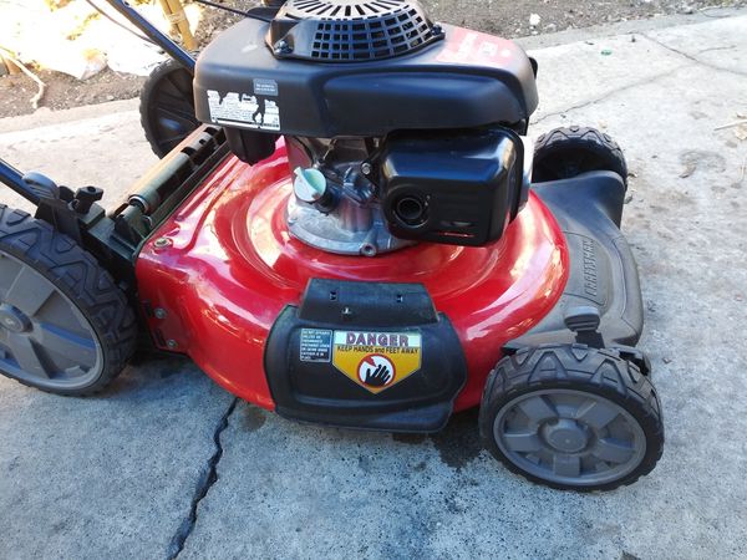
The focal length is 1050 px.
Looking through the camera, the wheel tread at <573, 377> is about 110.6 cm away.
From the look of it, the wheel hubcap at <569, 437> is 115.4 cm from the camera.
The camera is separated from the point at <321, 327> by 118.2 cm.
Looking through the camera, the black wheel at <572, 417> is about 114.5 cm away.
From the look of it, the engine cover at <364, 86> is 107.0 cm from the camera.
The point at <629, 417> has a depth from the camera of 112.1 cm.
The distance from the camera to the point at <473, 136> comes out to 109.0 cm.
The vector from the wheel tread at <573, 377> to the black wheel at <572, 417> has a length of 6.1 cm.
